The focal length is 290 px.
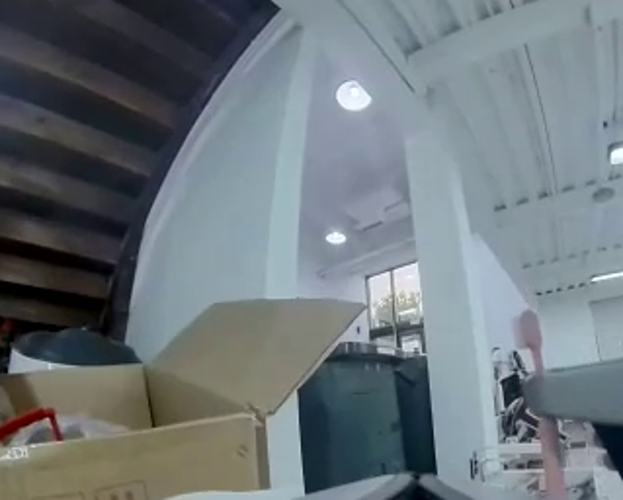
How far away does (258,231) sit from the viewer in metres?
0.841

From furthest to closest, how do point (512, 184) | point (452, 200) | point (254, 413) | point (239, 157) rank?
point (512, 184)
point (452, 200)
point (239, 157)
point (254, 413)

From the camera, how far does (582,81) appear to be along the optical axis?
134.1 cm

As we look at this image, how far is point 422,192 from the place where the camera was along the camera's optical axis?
154.1 centimetres

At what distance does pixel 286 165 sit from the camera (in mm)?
921

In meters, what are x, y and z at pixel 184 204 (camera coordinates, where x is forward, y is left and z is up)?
(1.562, 0.639, 0.243)

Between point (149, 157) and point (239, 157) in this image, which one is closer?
point (239, 157)

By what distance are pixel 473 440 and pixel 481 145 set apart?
2.072 meters

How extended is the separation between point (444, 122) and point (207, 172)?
1.392 m

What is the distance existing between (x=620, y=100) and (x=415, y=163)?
1585 mm

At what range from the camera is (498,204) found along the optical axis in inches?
102.43

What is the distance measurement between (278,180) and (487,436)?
1233 mm

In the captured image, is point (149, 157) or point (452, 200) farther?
point (149, 157)

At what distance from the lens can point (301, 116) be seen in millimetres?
1059

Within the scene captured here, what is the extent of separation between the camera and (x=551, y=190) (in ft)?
7.446

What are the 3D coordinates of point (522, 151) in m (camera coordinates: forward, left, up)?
(1.995, -1.587, 0.892)

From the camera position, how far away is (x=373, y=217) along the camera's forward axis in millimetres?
6474

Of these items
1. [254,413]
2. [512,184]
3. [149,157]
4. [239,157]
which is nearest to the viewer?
[254,413]

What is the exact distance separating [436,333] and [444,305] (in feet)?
0.436

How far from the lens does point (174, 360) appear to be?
660 millimetres

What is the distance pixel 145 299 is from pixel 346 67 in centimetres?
162.2

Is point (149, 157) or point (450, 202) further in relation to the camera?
point (149, 157)

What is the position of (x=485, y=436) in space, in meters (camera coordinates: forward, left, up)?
(0.875, -0.672, -0.737)
